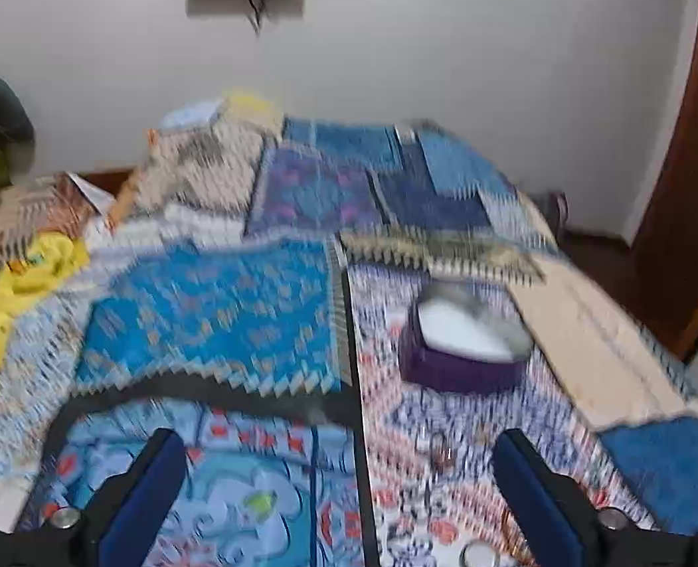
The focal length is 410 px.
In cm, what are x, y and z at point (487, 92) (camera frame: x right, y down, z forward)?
(55.8, -78.1, 145.9)

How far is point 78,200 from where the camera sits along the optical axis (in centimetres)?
82.4

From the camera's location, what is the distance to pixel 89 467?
0.171m

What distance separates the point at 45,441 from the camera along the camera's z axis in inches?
7.97

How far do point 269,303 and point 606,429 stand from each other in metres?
0.288

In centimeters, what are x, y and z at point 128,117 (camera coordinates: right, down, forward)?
(-82.6, -65.0, 130.1)

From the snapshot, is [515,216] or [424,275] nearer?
[424,275]

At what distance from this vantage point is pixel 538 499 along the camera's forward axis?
0.074 meters

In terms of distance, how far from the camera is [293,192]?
630 millimetres

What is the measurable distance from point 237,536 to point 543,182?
194.9 cm

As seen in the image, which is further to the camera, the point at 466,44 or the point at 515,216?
the point at 466,44

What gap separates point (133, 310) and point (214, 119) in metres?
0.510

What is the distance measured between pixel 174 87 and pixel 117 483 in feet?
5.077

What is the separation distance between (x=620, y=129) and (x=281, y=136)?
1.750m

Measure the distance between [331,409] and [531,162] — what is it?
1.775m

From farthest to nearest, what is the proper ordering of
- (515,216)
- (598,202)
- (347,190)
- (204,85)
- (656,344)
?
(598,202) > (204,85) > (515,216) > (347,190) > (656,344)

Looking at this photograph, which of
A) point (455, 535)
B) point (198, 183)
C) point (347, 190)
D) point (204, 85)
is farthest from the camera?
point (204, 85)

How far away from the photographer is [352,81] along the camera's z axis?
138.7 centimetres

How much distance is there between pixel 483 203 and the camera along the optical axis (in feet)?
2.386

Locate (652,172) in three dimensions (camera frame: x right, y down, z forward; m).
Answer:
(1.622, -0.640, 1.690)

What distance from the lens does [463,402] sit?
257mm

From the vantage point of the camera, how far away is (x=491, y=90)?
57.28 inches

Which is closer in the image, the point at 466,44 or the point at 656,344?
the point at 656,344
